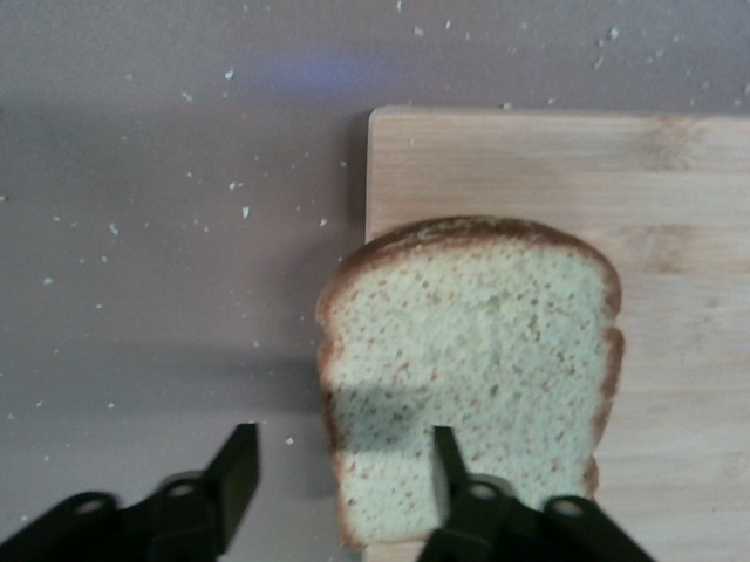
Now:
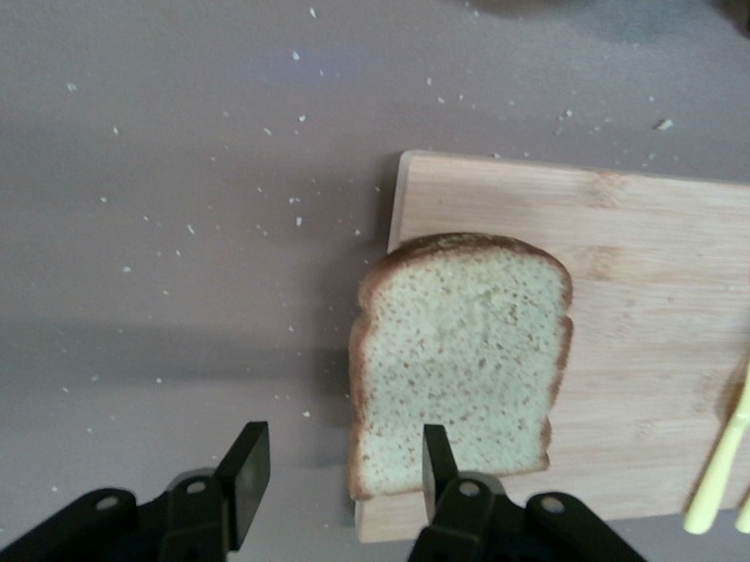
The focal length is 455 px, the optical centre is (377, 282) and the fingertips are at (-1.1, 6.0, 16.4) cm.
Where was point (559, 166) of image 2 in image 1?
[599, 114]
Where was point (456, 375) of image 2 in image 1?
[459, 406]
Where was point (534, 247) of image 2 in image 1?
[563, 233]
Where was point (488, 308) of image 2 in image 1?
[497, 320]
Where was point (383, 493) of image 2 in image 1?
[379, 542]
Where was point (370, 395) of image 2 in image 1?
[346, 432]
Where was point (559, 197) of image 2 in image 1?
[600, 158]
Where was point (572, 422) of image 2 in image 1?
[631, 454]
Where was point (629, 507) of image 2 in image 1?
[715, 556]
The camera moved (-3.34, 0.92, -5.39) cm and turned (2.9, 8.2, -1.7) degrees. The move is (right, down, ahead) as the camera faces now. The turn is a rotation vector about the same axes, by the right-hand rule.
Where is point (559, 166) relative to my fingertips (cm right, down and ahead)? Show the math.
In image 1: (599, 114)
Lens distortion: small
Corrected for the turn = (599, 114) rotated by (-2.9, -8.2, 1.7) degrees = (524, 154)
Parallax in x = 524 - 559 = -35 px
Pixels from centre = 524 - 377 = 147 px
Depth = (focal length × move right - pixels from centre × move ahead) / parallax = (455 × (-3.34) - 147 × (-5.39)) / (-35) = (-1519.7 - (-792.33)) / (-35) = -727.37 / (-35) = 20.8 cm
Right of the camera = (x - centre x) × depth / focal length = (559 - 377) × 20.8 / 455 = 8.3 cm
Down from the camera = (y - centre y) × depth / focal length = (166 - 282) × 20.8 / 455 = -5.3 cm
Offset = (right, down, depth) - fingertips = (8.3, -5.3, 20.8) - (-1.1, 6.0, 16.4) = (9.4, -11.3, 4.4) cm
Is that point where the fingertips would close? no
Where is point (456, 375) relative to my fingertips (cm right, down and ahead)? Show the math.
In image 1: (459, 406)
Lens distortion: small
Corrected for the turn = (459, 406) rotated by (-2.9, -8.2, 1.7) degrees = (390, 431)
Parallax in x = 390 - 456 = -66 px
Pixels from centre = 390 - 377 = 13 px
Depth = (focal length × move right - pixels from centre × move ahead) / parallax = (455 × (-3.34) - 13 × (-5.39)) / (-66) = (-1519.7 - (-70.07)) / (-66) = -1449.63 / (-66) = 22.0 cm
Right of the camera = (x - centre x) × depth / focal length = (456 - 377) × 22.0 / 455 = 3.8 cm
Down from the camera = (y - centre y) × depth / focal length = (375 - 282) × 22.0 / 455 = 4.5 cm
Offset = (right, down, depth) - fingertips = (3.8, 4.5, 22.0) - (-1.1, 6.0, 16.4) = (4.9, -1.5, 5.6) cm
Is that point where the fingertips would close? no
